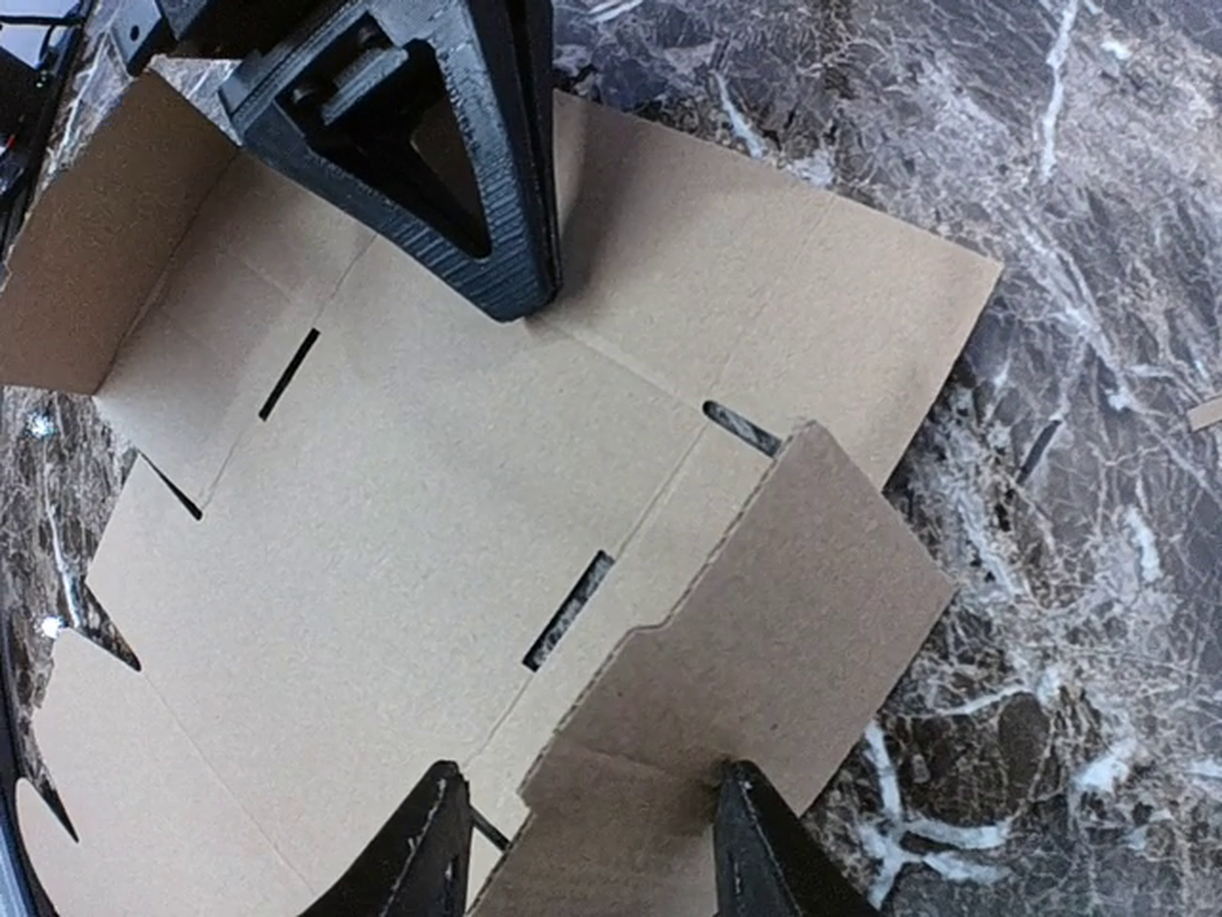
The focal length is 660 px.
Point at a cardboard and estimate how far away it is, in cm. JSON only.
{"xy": [396, 520], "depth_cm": 15.2}
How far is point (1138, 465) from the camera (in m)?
0.104
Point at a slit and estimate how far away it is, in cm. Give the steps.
Pixel: (604, 562)
Edge pixels: (528, 668), (608, 556)
Apparent span = √((608 − 528)² + (668 − 556)²) = 138 px
Real span ≈ 3.0 cm
Depth = focal length × real span ÷ apparent span = 660 × 3.0 ÷ 138 = 14.3 cm
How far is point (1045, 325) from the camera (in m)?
0.115
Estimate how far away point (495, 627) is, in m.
0.140
